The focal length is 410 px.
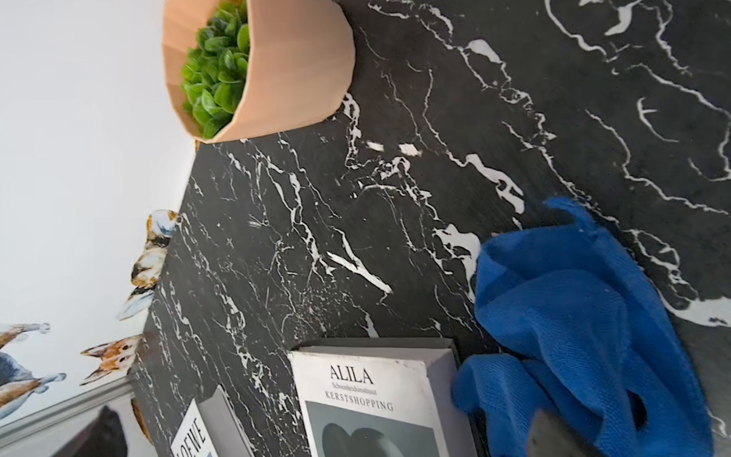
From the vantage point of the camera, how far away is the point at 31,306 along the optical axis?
609 mm

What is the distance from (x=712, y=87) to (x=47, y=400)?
108.7 cm

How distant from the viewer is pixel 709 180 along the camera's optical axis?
219 millimetres

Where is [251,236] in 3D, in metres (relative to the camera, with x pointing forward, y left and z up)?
(0.503, 0.144, -0.008)

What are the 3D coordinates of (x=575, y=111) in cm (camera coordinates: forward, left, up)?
(25.0, -12.3, 6.6)

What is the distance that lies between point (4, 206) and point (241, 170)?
11.63 inches

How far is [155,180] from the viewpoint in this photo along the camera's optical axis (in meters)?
0.578

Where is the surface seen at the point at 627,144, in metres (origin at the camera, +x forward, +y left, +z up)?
(0.237, -0.144, 0.044)

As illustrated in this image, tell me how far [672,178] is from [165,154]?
1.831ft

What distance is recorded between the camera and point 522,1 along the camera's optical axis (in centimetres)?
25.6

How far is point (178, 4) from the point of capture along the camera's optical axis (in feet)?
1.014

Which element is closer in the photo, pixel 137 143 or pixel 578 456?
pixel 578 456

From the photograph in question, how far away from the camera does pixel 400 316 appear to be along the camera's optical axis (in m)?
0.367

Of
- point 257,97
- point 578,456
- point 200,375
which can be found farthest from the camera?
point 200,375

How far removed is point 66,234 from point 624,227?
2.130ft

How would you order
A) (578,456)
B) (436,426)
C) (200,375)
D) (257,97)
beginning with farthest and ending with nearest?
(200,375) > (436,426) > (257,97) > (578,456)

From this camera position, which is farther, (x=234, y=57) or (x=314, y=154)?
(x=314, y=154)

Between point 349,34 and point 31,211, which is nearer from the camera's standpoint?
point 349,34

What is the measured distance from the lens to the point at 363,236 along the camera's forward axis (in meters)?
0.378

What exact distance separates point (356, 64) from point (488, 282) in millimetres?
199

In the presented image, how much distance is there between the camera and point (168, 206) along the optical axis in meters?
0.629

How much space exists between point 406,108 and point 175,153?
389 millimetres

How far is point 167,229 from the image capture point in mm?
664
